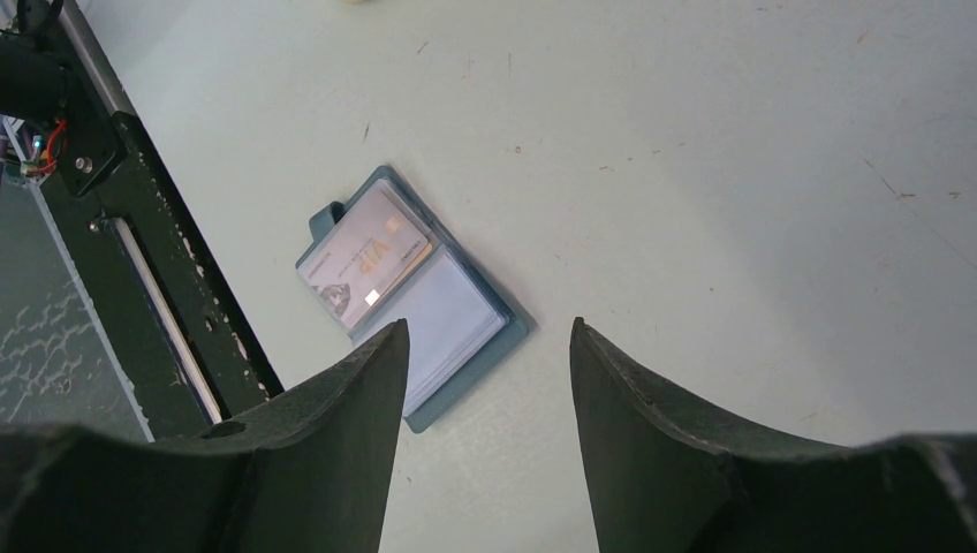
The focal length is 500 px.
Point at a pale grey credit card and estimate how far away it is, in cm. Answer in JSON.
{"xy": [375, 247], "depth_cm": 33.9}
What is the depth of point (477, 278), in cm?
32.0
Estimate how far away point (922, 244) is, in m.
0.254
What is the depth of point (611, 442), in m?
0.101
